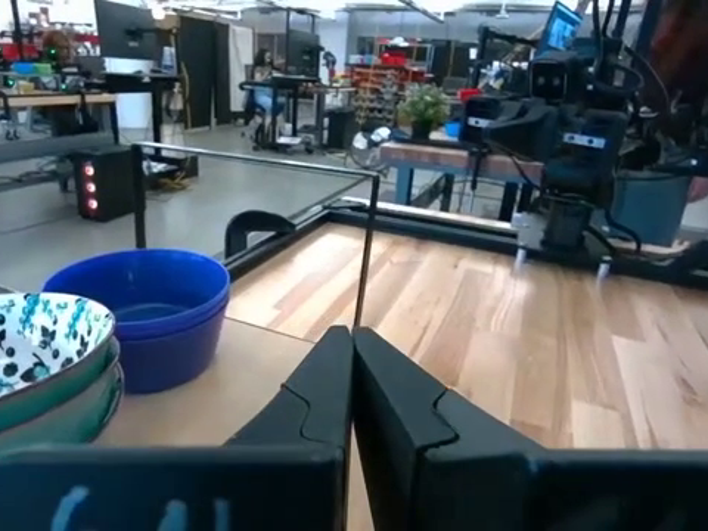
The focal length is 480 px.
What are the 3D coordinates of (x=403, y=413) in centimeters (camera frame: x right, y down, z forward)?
(0.7, 2.1, 6.8)

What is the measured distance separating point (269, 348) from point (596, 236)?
1.812 ft

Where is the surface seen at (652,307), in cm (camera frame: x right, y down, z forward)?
(35.9, 5.1, 60.4)

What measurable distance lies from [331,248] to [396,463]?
636 mm

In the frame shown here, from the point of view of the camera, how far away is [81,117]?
3.691 m

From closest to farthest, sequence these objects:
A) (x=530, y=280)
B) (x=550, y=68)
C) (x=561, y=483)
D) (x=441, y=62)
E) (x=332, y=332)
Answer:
1. (x=561, y=483)
2. (x=332, y=332)
3. (x=550, y=68)
4. (x=530, y=280)
5. (x=441, y=62)

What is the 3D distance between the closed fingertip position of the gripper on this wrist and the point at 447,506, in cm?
5.7

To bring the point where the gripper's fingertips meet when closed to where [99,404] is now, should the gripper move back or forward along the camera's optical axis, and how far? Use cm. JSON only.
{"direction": "forward", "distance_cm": 7.9}

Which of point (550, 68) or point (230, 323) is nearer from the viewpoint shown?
point (230, 323)

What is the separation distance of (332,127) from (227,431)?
515.2cm

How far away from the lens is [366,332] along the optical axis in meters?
0.104

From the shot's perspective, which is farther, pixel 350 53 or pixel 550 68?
pixel 350 53

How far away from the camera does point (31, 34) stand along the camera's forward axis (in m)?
3.752

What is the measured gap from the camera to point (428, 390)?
0.248 ft

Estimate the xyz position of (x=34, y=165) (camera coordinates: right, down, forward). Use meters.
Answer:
(-2.586, -0.809, 3.649)

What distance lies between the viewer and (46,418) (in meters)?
0.163

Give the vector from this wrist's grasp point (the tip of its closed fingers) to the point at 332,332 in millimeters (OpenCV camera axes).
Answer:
(-5, -6, -8)

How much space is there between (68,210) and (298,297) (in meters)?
3.699

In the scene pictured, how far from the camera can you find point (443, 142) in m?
1.873

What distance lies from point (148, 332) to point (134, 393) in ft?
0.162

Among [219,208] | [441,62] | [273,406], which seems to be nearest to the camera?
[273,406]

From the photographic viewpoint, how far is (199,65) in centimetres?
469.0

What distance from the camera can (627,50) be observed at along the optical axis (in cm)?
57.9

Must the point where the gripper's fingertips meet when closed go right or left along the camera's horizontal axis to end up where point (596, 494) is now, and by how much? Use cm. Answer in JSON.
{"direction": "right", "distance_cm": 1.8}

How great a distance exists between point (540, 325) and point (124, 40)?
453.0 cm

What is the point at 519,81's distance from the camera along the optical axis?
599 mm

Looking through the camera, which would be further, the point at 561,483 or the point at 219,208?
the point at 219,208
